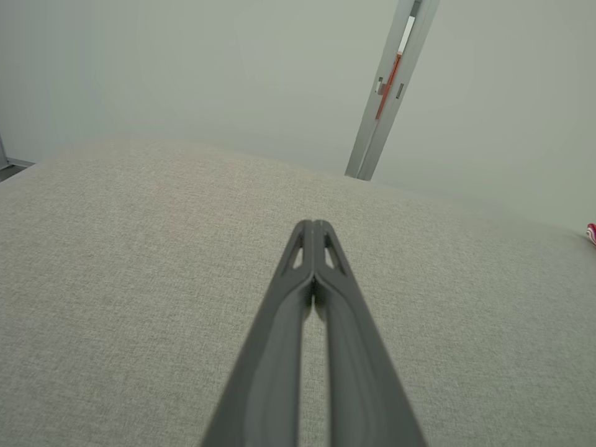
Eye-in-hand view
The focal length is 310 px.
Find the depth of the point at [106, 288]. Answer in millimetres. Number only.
239
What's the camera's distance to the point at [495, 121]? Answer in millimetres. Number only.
723
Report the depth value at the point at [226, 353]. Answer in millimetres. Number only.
217
